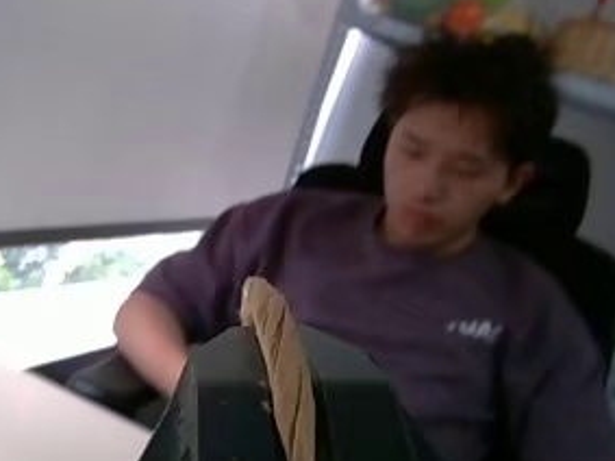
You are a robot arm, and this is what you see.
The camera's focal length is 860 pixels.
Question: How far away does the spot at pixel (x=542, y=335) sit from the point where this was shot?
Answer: Its depth is about 109.2 cm.

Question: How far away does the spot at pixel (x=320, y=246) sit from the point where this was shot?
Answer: Its depth is about 114.0 cm.

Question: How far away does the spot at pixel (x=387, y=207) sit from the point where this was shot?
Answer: Its depth is about 116.0 cm.

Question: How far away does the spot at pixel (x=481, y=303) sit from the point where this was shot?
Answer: Its depth is about 109.1 cm.

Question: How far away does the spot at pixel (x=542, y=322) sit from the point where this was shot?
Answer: Its depth is about 110.1 cm.

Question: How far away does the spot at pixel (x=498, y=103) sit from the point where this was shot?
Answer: Its depth is about 106.2 cm.

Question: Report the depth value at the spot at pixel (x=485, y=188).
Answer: 109.8 cm, roughly.

